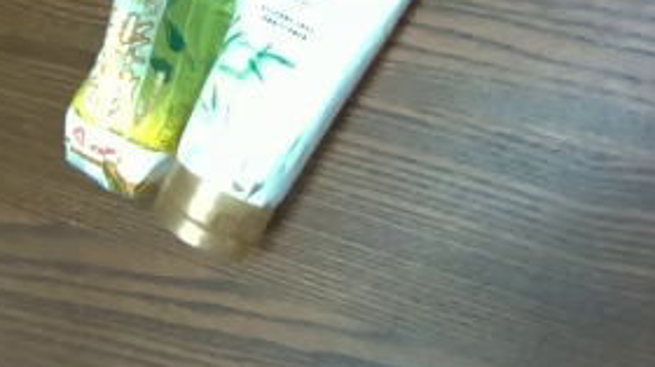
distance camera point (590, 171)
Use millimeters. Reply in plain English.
Depth: 307 mm.

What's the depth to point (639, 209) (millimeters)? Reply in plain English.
Point (639, 209) sits about 303 mm away.

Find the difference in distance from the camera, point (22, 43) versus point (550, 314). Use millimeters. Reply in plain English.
Roughly 75 mm farther from the camera.

